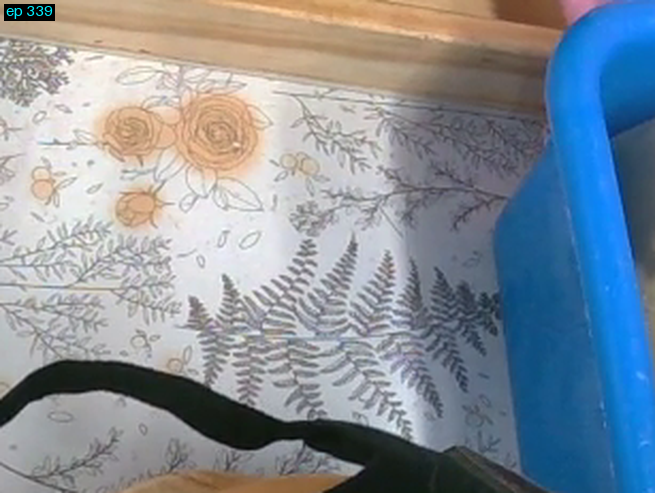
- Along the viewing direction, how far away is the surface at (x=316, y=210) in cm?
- About 40.9 cm.
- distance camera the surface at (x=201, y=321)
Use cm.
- About 37.4 cm.
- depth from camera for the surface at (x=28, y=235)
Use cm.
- About 36.7 cm.
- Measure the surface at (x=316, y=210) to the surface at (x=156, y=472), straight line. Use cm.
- About 14.7 cm.
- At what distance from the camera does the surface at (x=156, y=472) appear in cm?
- About 34.4 cm.
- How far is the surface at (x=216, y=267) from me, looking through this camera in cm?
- About 38.5 cm.
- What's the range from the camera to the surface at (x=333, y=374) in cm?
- About 38.1 cm.
